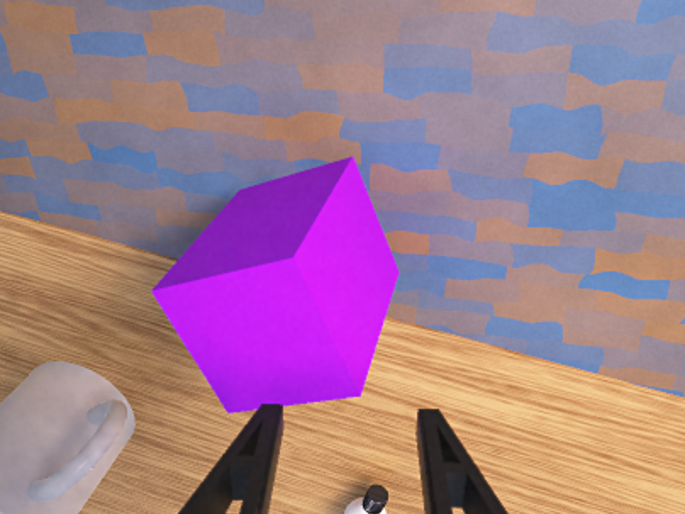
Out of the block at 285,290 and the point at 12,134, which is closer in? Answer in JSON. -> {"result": "block at 285,290"}
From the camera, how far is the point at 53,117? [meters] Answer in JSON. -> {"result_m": 0.267}
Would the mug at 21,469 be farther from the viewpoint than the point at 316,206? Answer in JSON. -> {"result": true}
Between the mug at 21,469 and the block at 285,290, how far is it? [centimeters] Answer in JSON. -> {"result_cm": 19.5}
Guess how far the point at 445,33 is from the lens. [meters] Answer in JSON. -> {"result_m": 0.211}
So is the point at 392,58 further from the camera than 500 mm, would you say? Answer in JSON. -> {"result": false}
